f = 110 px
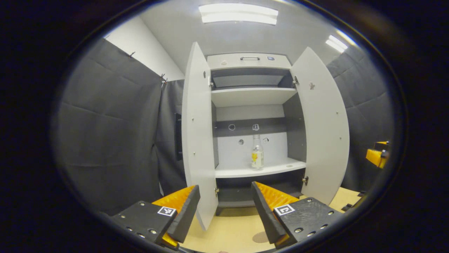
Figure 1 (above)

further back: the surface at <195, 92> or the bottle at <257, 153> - The bottle at <257, 153>
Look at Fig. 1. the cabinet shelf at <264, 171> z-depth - 50 centimeters
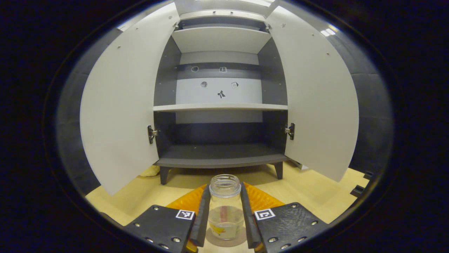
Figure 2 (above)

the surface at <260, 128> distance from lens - 64 centimeters
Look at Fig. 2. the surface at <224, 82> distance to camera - 60 centimeters
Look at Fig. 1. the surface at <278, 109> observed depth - 77 centimeters
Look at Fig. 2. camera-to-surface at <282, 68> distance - 35 centimeters
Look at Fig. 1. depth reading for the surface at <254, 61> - 53 centimeters
